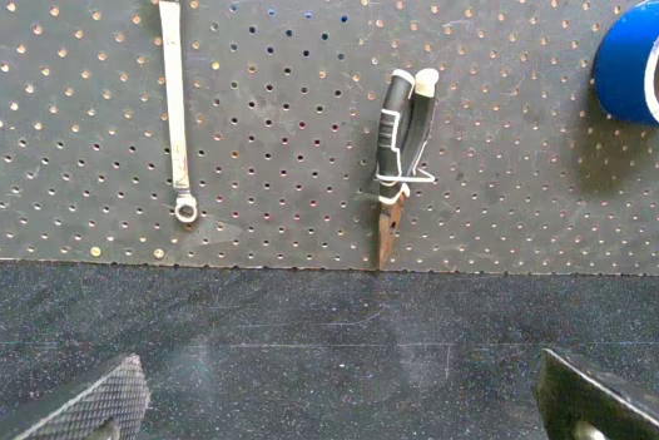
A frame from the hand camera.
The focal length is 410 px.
Which way should the end effector shift to line up with the pliers at (x=401, y=139), left or right?

right

Along the gripper's pointing direction, would the pliers at (x=401, y=139) lie beyond a 20 in advance? Reply YES or NO.

NO

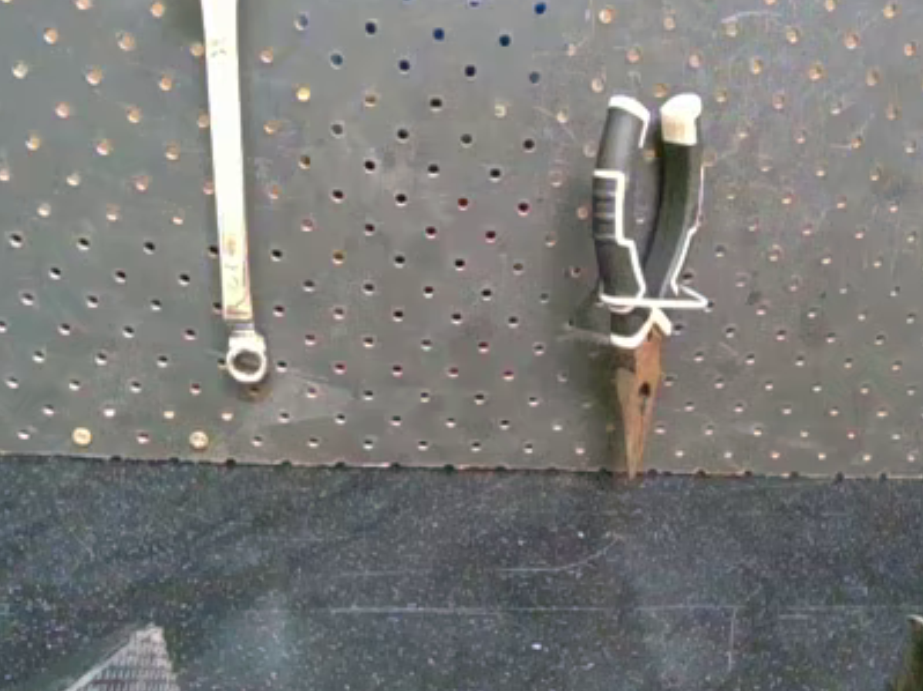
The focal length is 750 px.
Which way should the end effector shift to line up with the wrench at (x=225, y=158), left or right?

left

Along the gripper's pointing direction, would the wrench at (x=225, y=158) lie beyond a 4 in advance? Reply YES or NO.

YES

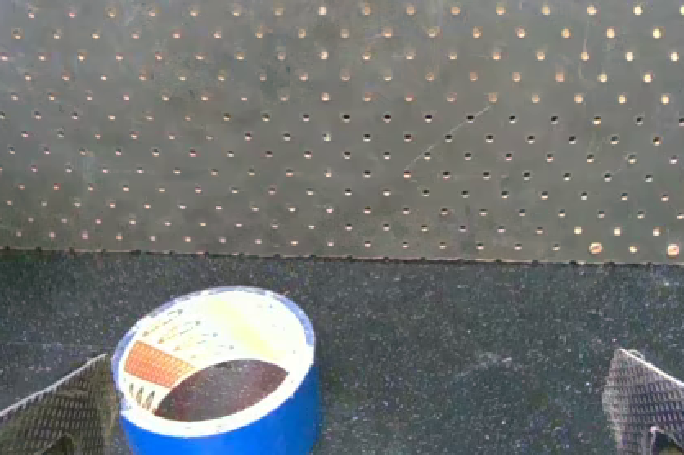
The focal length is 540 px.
Which way should the end effector shift to line up with the tape roll at (x=221, y=385), left or right?

left

Along the gripper's pointing direction, would the tape roll at (x=221, y=385) lie beyond a 4 in advance? Reply YES or NO.

YES

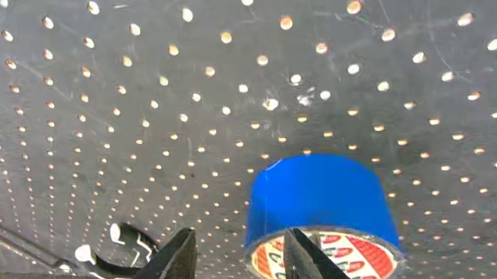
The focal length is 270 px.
Which way should the end effector shift to line up with the blue tape roll at (x=323, y=196), left or right?

right

Along the gripper's pointing direction, would the blue tape roll at (x=323, y=196) lie beyond a 2.9 in advance? Reply YES or NO.

NO

